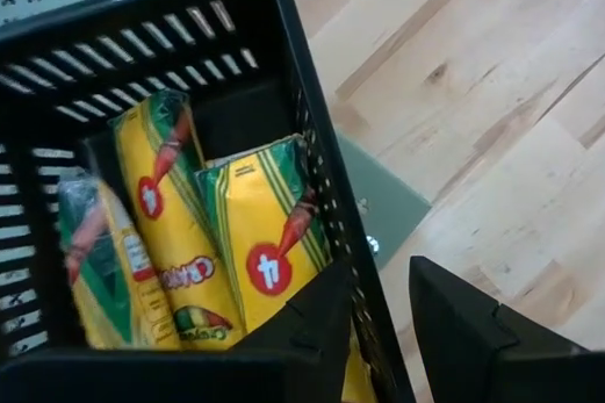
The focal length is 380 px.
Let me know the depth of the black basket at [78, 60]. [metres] 0.173 m
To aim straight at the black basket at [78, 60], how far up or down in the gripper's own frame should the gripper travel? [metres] up 0.059 m
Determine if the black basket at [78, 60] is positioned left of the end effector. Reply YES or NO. YES
